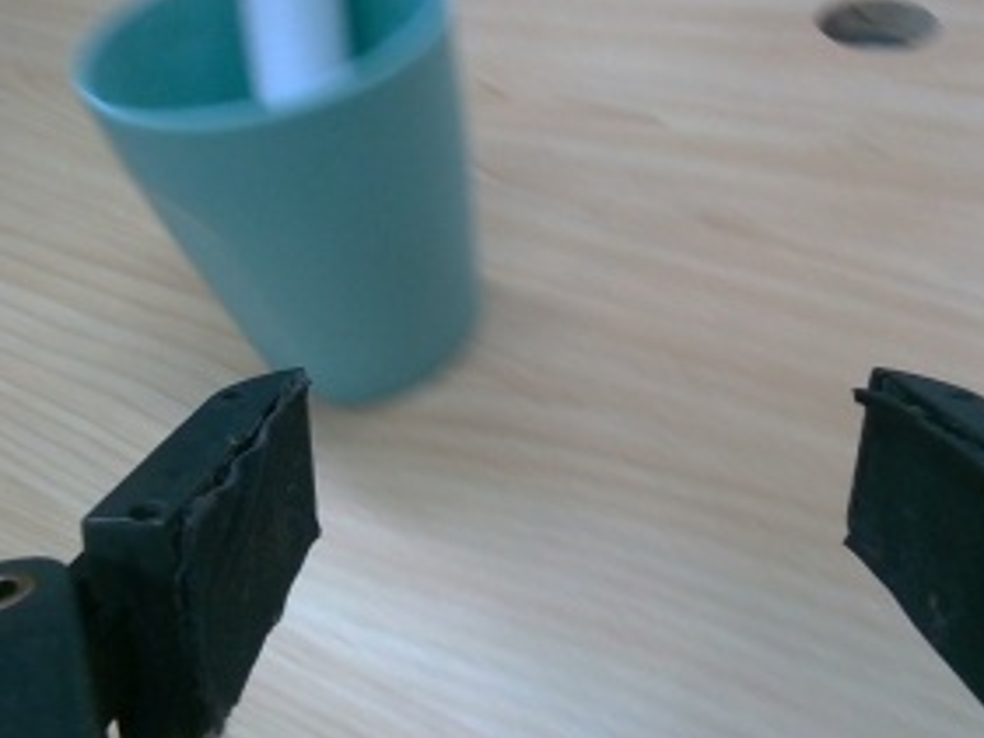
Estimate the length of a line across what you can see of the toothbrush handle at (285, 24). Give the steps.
True size ≈ 2.7 cm
Edges: (244, 29), (348, 18)
Size in pixels = √((348 - 244)² + (29 - 18)²) = 105 px
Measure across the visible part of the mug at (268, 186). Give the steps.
True size ≈ 7.6 cm
Edges: (152, 202), (467, 160)
Size in pixels = √((467 - 152)² + (202 - 160)²) = 318 px
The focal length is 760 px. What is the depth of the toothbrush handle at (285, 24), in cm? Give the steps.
Distance = focal length × true size / size in pixels = 760 × 2.7 / 105 = 19.5 cm
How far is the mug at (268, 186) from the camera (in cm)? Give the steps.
Distance = focal length × true size / size in pixels = 760 × 7.6 / 318 = 18.2 cm
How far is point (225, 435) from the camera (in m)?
0.078
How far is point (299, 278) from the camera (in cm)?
18.6
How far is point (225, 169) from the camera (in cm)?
15.9
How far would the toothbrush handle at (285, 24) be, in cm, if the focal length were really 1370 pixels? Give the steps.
Distance = focal length × true size / size in pixels = 1370 × 2.7 / 105 = 35.2 cm
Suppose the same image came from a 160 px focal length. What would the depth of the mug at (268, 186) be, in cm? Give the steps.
Distance = focal length × true size / size in pixels = 160 × 7.6 / 318 = 3.8 cm
